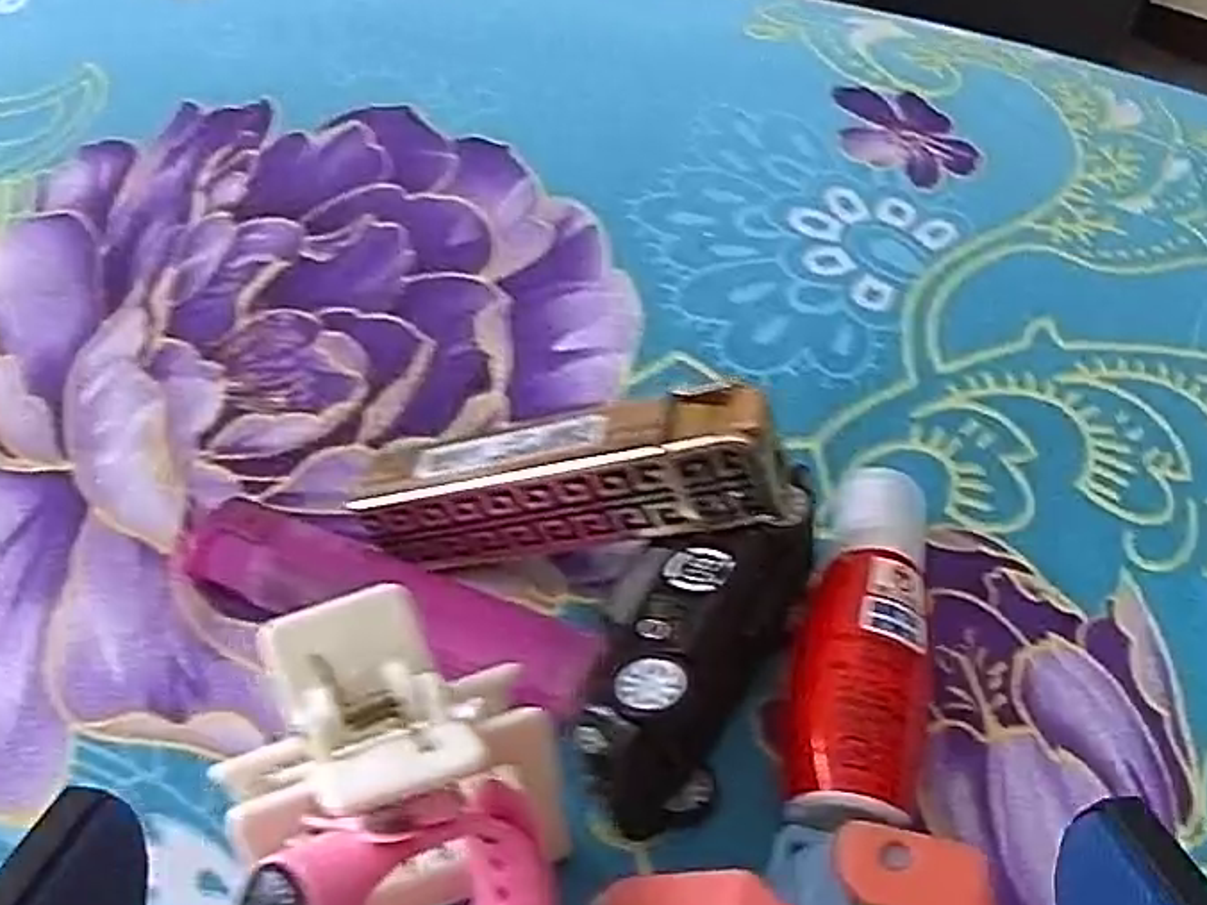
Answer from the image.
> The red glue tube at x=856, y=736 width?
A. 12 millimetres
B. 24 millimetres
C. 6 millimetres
B.
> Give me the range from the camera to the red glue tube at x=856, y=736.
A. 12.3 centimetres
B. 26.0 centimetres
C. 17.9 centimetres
C.
